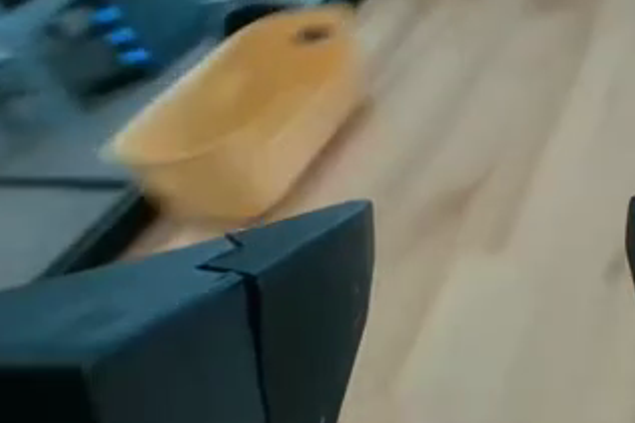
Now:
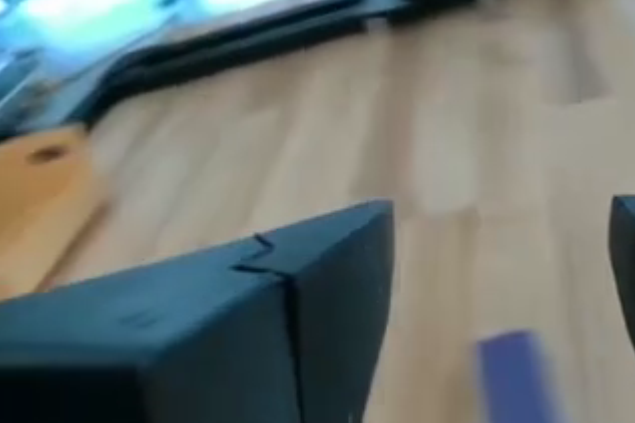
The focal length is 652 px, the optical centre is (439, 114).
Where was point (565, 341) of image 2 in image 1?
out of view
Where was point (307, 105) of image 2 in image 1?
[613, 14]
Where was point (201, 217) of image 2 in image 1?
[478, 140]
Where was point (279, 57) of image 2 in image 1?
out of view
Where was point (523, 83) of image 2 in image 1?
out of view
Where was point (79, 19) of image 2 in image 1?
out of view
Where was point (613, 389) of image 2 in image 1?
out of view
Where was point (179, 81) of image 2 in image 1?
out of view
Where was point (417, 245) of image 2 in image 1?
out of view
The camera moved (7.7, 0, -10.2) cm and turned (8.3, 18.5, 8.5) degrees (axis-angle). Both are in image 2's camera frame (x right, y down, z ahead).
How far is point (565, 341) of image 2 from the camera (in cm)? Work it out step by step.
In image 1: out of view, so can't triangulate
Estimated depth: about 27.5 cm
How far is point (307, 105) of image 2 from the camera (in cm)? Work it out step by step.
In image 1: (613, 14)
Lens distortion: small
Corrected for the turn = (613, 14) rotated by (-8.3, -18.5, -8.5) degrees = (389, 103)
Disparity in x = 389 - 307 = 82 px
Pixels from centre = 389 - 439 = -50 px
Depth = (focal length * move right - pixels from centre * move ahead) / disparity = (652 * 7.7 - (-50) * (-10.2)) / 82 = (5020.4 - 510) / 82 = 4510.4 / 82 = 55.0 cm
